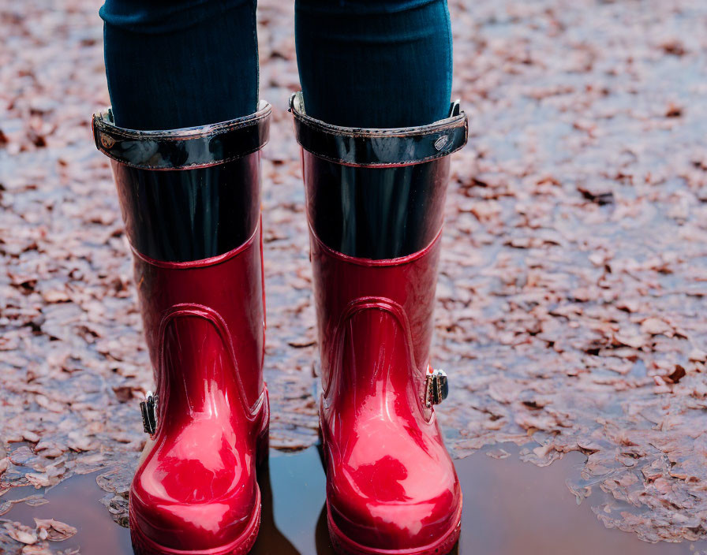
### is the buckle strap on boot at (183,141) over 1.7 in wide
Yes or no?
no

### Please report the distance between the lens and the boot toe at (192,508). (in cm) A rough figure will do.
Around 87 cm.

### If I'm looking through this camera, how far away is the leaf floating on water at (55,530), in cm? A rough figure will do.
96 cm or so.

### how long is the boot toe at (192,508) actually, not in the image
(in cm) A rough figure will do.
My estimate is 10 cm.

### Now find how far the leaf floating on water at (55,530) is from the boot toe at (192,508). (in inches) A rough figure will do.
roughly 6 in

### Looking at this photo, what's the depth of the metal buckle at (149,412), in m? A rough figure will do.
Maybe 0.95 m.

